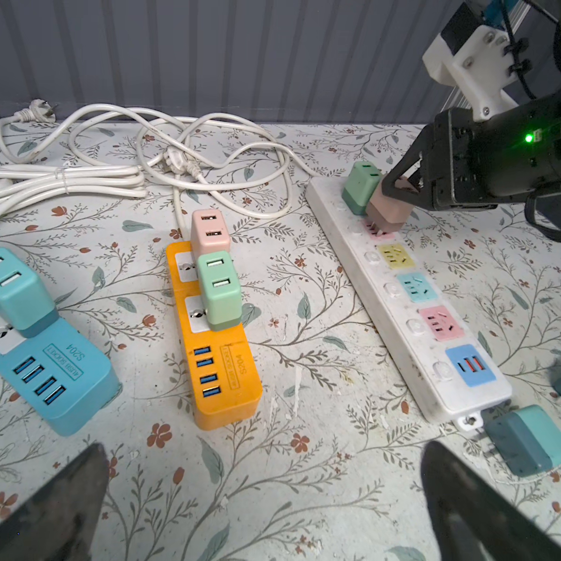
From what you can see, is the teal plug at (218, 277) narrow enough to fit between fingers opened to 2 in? Yes.
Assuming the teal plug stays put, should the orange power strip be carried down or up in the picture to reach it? up
